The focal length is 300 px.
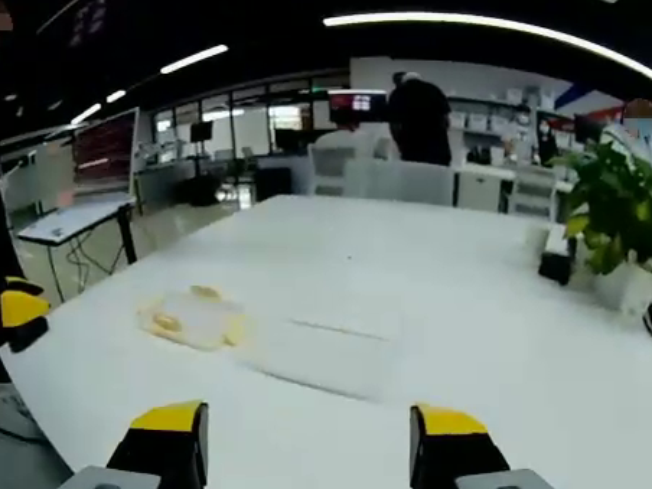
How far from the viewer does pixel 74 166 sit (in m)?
0.739

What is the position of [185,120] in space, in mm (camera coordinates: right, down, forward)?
(-2868, -2672, 5551)

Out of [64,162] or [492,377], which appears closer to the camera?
[492,377]

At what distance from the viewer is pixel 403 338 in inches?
15.02

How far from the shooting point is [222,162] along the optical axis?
5.377 metres

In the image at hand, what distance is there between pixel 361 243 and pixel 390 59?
6.006 metres

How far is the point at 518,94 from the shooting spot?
4521mm

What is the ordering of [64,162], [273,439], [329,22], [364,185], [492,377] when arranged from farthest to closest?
[64,162] → [329,22] → [364,185] → [492,377] → [273,439]

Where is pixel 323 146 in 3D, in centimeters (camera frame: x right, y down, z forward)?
(-1.0, -85.3, 256.2)

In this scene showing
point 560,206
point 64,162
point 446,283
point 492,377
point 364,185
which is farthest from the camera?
point 64,162

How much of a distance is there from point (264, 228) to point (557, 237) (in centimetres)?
91.3

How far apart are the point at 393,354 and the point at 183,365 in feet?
0.858

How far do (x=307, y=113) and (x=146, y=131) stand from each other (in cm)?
335.1

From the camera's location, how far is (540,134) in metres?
3.853

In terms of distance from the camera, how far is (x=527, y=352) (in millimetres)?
330

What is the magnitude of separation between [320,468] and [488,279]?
0.473 m

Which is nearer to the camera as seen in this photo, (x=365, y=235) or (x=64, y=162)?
(x=365, y=235)

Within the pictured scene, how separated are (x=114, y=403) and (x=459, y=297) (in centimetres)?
52.4

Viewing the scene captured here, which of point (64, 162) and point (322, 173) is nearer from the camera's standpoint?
point (322, 173)

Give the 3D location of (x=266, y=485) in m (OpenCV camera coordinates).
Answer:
(-0.046, 0.197, 0.190)

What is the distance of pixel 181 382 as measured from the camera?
0.985 ft

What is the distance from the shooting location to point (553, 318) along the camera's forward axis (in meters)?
0.396

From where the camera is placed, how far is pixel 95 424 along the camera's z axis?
218 millimetres
